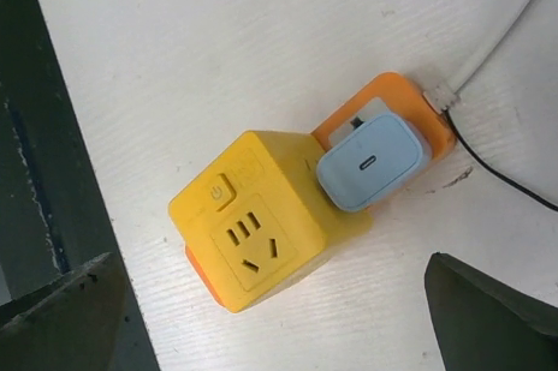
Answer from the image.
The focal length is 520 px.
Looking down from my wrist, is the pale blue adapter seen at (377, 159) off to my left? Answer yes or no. no
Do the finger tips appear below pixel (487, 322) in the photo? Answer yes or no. no
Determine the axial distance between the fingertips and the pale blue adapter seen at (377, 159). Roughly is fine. 6 cm
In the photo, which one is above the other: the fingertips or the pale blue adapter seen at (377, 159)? the pale blue adapter seen at (377, 159)
